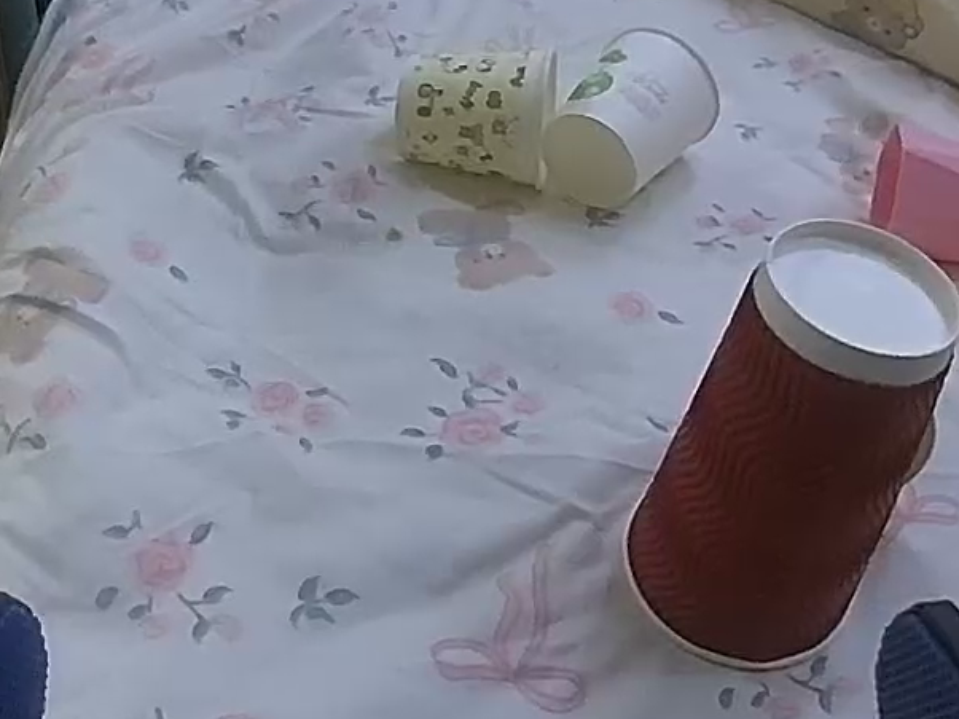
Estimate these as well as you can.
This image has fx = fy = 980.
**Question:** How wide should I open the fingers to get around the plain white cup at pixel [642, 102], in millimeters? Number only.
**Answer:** 59

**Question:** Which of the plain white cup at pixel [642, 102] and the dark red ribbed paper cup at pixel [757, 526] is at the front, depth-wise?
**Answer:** dark red ribbed paper cup

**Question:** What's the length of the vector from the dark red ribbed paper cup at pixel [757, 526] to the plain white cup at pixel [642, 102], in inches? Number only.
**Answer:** 9.7

